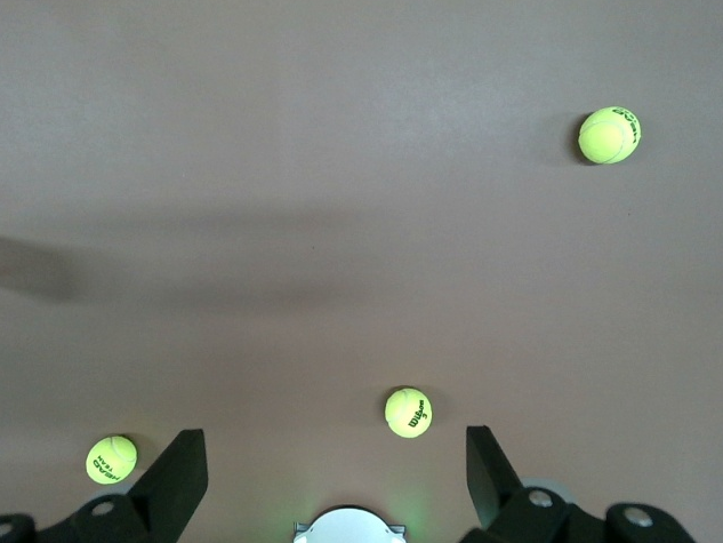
Kindly provide the distance between the spot at (456, 106) and the spot at (597, 49).
(1) 121.8 cm
(2) 18.4 cm
(3) 34.6 cm
(4) 64.9 cm
Answer:
(2) 18.4 cm
How far into the scene is the spot at (456, 106), counting from the camera?
(1) 56.3 cm
(2) 79.2 cm
Answer:
(1) 56.3 cm
State how much farther from the camera the spot at (490, 309) is than the spot at (587, 132).
(1) 10.3 cm
(2) 18.2 cm
Answer:
(1) 10.3 cm
What distance separates the spot at (597, 49) from the camera?
(1) 102.6 cm
(2) 14.9 cm
(3) 54.0 cm
(4) 28.4 cm
Answer:
(3) 54.0 cm
how far away is the spot at (130, 351) from the camera in this shot
(1) 32.4 cm
(2) 46.6 cm
(3) 67.0 cm
Answer:
(3) 67.0 cm
For this image, determine the depth of the spot at (533, 476).
(1) 99.9 cm
(2) 70.7 cm
Answer:
(2) 70.7 cm
what is distance between the spot at (490, 309) and the spot at (587, 132)
(1) 18.1 cm
(2) 26.2 cm
Answer:
(2) 26.2 cm
Estimate how far from the lens the spot at (30, 226) is.
(1) 36.0 cm
(2) 62.3 cm
Answer:
(2) 62.3 cm
